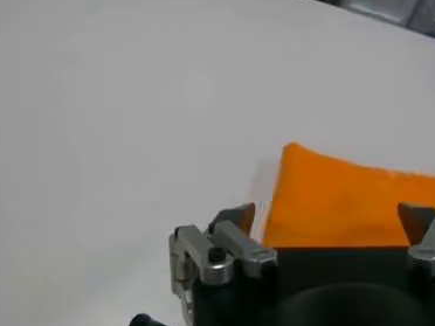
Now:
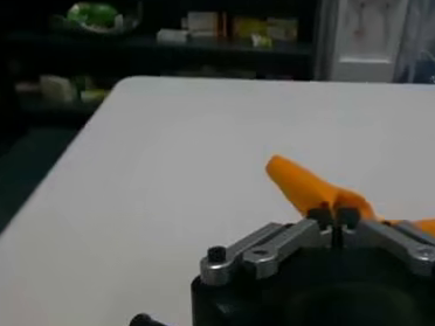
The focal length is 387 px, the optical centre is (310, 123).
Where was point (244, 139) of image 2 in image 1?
[216, 30]
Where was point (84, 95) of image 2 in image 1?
out of view
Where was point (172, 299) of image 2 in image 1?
[73, 161]
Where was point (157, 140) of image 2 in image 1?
[117, 3]
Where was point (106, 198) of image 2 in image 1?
[37, 41]
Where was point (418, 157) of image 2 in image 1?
[398, 100]
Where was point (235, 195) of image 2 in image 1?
[185, 80]
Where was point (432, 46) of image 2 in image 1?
out of view
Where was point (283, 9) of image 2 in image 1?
out of view
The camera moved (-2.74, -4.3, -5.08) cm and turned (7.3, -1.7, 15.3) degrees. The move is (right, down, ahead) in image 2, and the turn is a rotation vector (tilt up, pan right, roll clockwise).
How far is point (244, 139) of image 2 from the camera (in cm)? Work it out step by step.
Same point in image 1: (216, 30)
Lens distortion: small
Corrected for the turn = (216, 30) rotated by (-7.3, 1.7, -15.3) degrees = (215, 106)
Shift in y = 106 - 139 = -33 px
Pixels from centre = 106 - 123 = -17 px
Depth = (focal length * move down - pixels from centre * move ahead) / shift = (387 * (-4.3) - (-17) * (-5.08)) / (-33) = (-1664.1 - 86.36) / (-33) = -1750.46 / (-33) = 53.0 cm
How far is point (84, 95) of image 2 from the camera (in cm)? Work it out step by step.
Same point in image 1: out of view, so can't triangulate
Depth by eye ~ 183.8 cm
